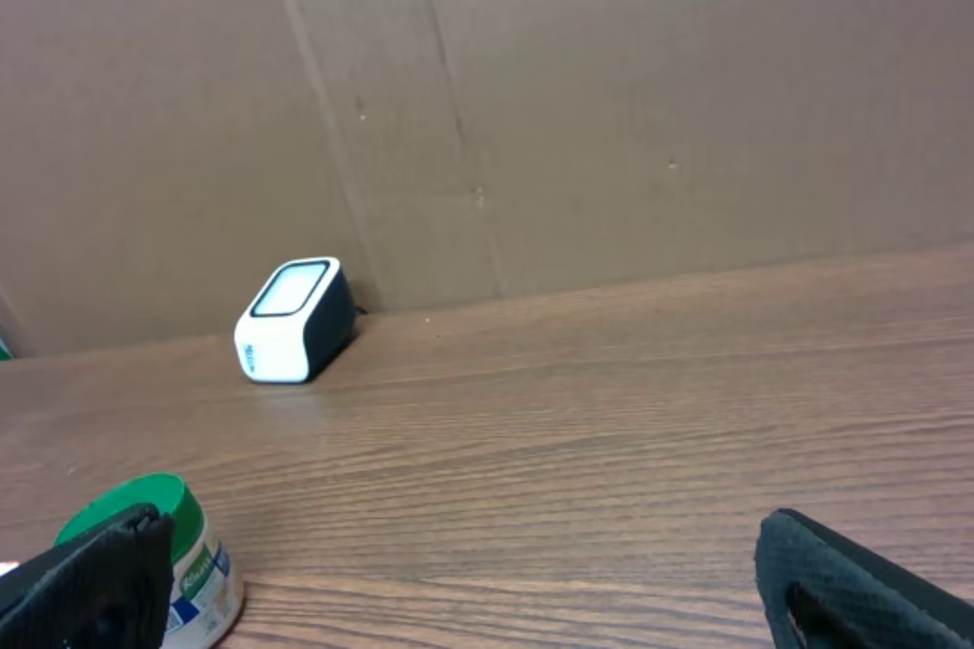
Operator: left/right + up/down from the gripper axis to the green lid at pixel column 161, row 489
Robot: 172 mm to the left / 141 mm down
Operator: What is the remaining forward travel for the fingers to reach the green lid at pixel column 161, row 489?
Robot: 175 mm
